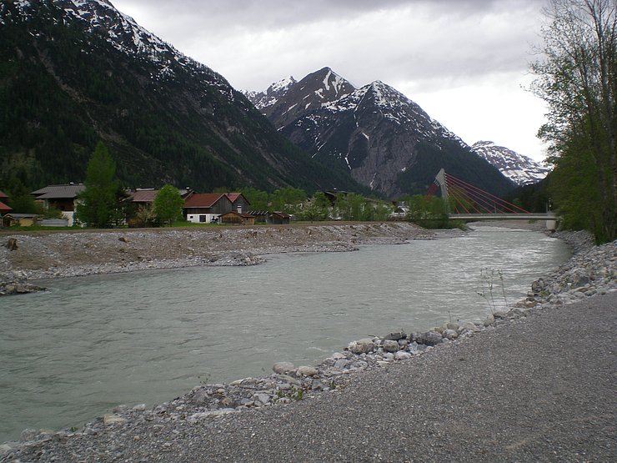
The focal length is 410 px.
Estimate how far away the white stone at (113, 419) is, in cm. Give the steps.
Opposite edges: (103, 421), (125, 418)
Actual span ≈ 35.3 cm
Span in pixels = √((125 − 103)² + (421 − 418)²) = 22 px
Depth = focal length × actual span / span in pixels = 410 × 35.3 / 22 = 657.9 cm
